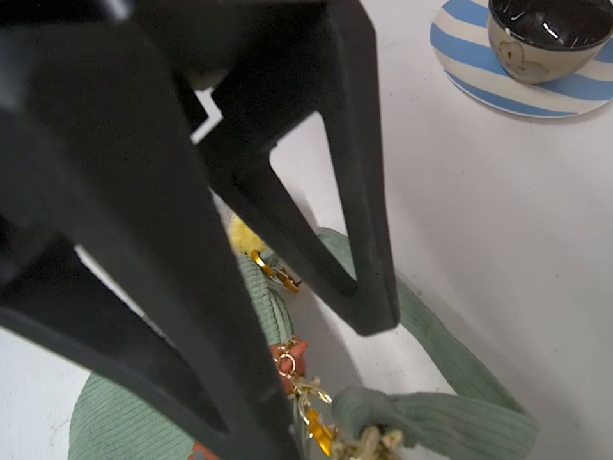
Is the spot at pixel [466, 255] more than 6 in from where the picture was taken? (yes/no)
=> Yes
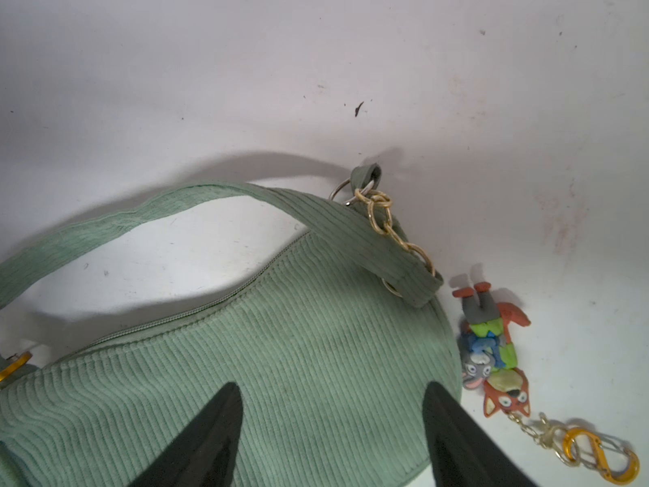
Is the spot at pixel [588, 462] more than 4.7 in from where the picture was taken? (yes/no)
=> Yes
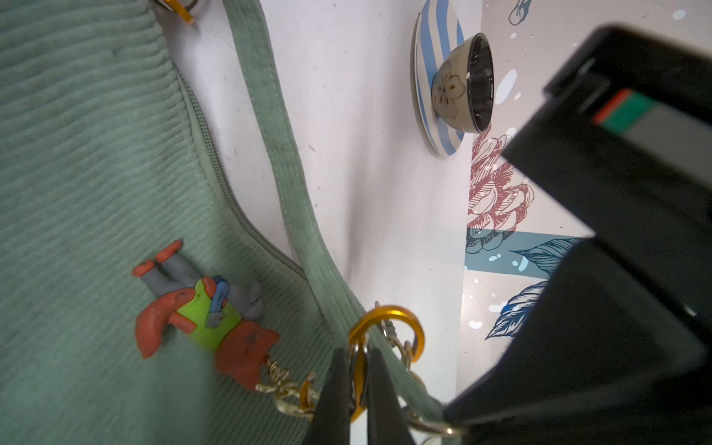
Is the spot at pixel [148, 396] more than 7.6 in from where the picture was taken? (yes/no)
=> No
